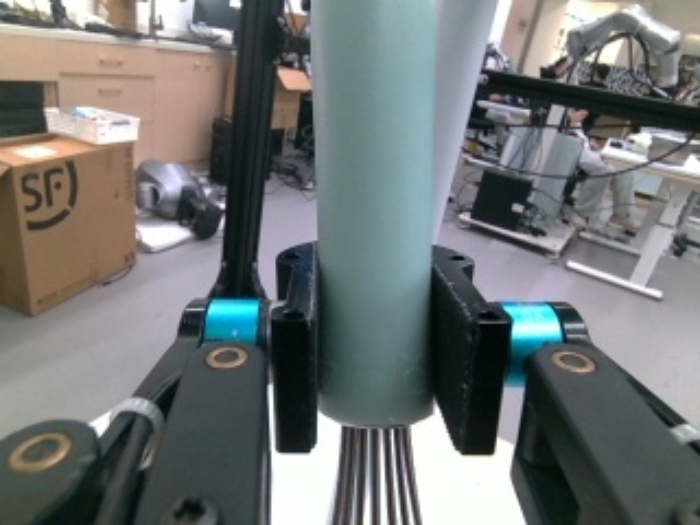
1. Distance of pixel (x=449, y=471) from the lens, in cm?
The depth is 49.2 centimeters.
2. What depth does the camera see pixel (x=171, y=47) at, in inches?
Approximately 109.1 inches.
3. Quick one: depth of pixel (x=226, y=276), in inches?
I'd say 56.6 inches.
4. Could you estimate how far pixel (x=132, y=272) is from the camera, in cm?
Close to 195.5 centimeters.
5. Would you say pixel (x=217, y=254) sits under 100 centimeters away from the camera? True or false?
false
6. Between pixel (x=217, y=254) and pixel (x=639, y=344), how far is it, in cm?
They're about 200.0 centimeters apart.
